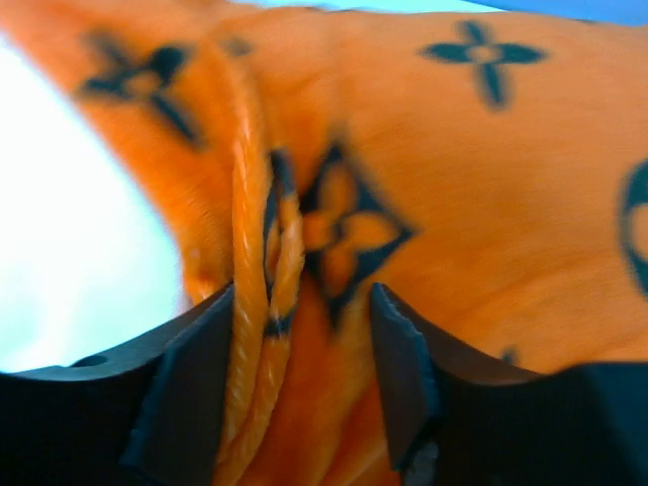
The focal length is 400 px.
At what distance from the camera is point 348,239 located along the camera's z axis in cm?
17.4

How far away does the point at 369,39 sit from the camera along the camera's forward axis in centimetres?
23.0

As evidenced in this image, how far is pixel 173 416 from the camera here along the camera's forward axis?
0.08 m

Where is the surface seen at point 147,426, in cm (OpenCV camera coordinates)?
(-3.2, 3.3, 7.2)

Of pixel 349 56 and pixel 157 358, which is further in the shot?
pixel 349 56

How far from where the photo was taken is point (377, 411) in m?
0.15

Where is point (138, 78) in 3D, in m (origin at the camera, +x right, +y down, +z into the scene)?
(-0.089, -0.079, 0.196)

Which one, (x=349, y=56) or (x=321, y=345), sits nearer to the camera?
(x=321, y=345)

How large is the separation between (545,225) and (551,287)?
0.100 ft

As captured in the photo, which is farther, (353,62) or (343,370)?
(353,62)

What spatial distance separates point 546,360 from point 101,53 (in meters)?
0.25

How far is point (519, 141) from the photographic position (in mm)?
208

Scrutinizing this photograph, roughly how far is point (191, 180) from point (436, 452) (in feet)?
0.45

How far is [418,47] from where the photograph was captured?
23.0cm

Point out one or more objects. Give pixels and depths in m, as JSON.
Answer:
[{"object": "bunched orange hem", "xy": [253, 253], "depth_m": 0.143}]

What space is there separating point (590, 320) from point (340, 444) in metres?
0.12

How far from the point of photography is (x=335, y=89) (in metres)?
0.21

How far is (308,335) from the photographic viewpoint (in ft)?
0.51
